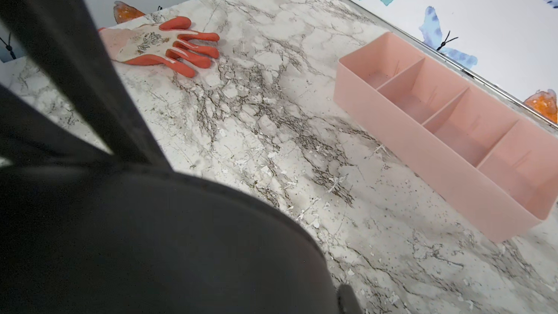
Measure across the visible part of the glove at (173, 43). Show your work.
True span: about 21.4 cm
Edge pixels: (104, 28), (219, 54)
Span in pixels = sqrt((219 - 104)^2 + (54 - 28)^2) = 118 px
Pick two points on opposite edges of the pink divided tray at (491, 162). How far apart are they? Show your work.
True span: about 13.8 cm
Edge pixels: (419, 175), (476, 86)
Span in pixels = sqrt((476 - 419)^2 + (175 - 86)^2) = 106 px
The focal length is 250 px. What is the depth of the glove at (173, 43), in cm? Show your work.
Distance = focal length * true span / span in pixels = 250 * 21.4 / 118 = 45.3 cm
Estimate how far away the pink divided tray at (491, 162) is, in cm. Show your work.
Distance = focal length * true span / span in pixels = 250 * 13.8 / 106 = 32.5 cm
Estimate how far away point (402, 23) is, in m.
0.545
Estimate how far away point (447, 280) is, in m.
0.273
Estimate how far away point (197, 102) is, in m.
0.394
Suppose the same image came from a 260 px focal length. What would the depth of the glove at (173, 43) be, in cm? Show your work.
Distance = focal length * true span / span in pixels = 260 * 21.4 / 118 = 47.2 cm
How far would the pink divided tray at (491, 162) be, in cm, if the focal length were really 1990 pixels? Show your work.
Distance = focal length * true span / span in pixels = 1990 * 13.8 / 106 = 259.1 cm
